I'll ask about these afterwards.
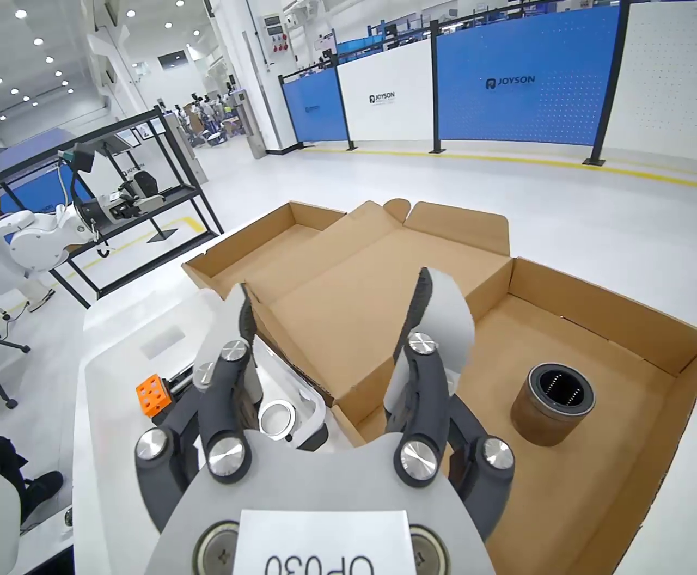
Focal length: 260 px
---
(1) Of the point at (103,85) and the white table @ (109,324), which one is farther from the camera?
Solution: point at (103,85)
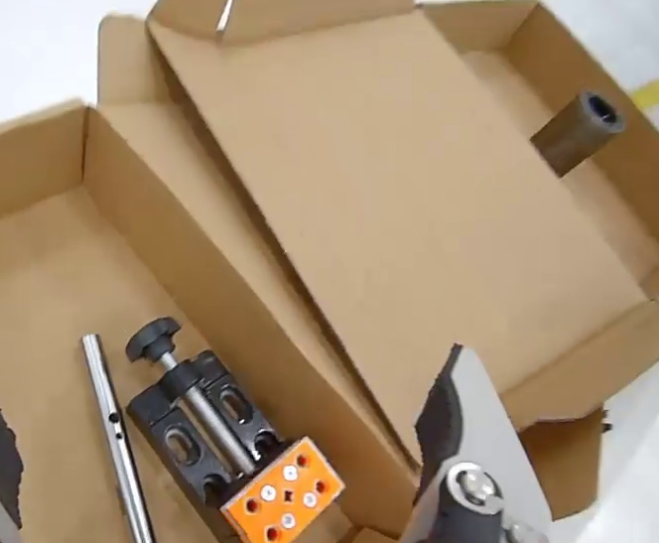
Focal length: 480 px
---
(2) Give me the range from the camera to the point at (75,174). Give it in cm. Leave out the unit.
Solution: 28.2
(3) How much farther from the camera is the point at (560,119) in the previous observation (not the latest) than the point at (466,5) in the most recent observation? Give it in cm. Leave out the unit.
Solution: 139.7
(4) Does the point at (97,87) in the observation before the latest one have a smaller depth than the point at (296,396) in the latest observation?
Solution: No.
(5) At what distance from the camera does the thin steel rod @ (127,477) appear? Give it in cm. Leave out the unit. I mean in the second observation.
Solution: 21.5
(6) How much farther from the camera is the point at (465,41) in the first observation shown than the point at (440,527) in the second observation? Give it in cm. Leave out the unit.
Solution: 201.4
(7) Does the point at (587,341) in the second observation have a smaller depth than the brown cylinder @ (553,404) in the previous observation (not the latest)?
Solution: No.
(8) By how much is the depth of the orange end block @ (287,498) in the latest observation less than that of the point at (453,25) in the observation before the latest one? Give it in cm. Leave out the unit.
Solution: 201.2
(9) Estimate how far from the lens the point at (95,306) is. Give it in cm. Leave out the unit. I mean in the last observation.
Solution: 26.0
